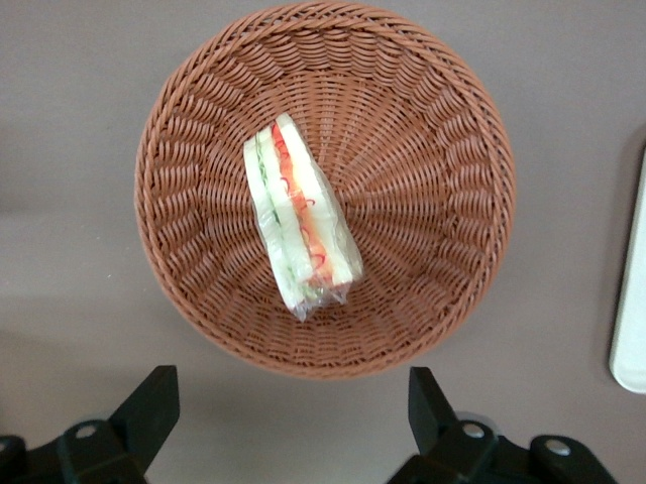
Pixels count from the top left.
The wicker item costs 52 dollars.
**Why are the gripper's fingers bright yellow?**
The gripper's fingers are actually black, not yellow.

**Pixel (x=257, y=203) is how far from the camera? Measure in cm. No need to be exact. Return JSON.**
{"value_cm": 28}

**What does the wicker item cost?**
52 dollars

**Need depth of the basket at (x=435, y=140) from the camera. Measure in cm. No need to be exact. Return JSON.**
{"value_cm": 33}

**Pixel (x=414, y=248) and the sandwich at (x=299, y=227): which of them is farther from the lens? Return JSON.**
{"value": "pixel (x=414, y=248)"}

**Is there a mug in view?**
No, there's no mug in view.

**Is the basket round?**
Yes, it's round.

